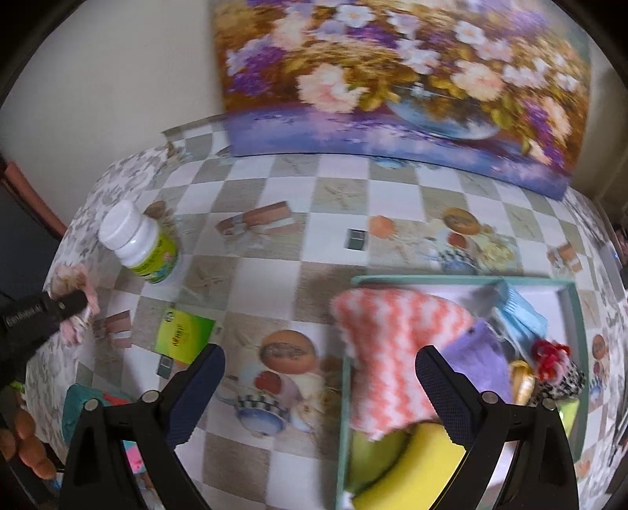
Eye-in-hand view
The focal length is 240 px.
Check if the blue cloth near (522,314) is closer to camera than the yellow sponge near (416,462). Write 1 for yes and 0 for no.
0

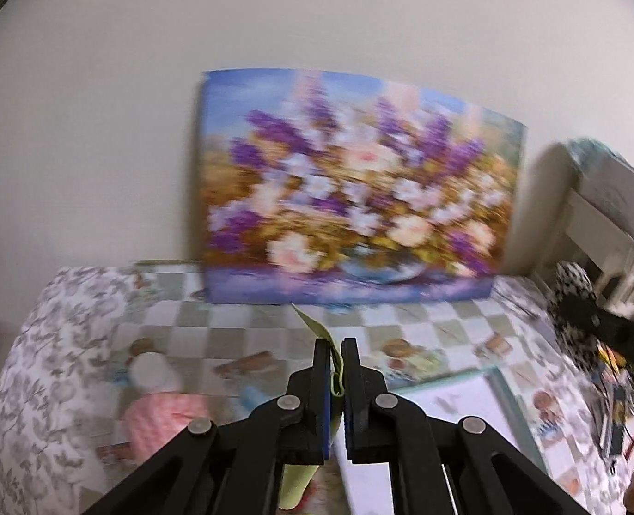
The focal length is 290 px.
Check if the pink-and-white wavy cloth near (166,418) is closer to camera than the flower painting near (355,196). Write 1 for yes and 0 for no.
1

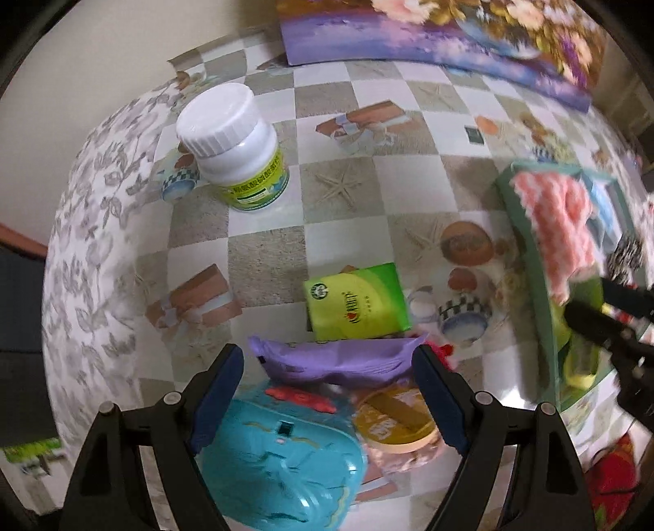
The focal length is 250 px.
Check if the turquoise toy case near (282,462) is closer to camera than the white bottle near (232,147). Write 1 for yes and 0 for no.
1

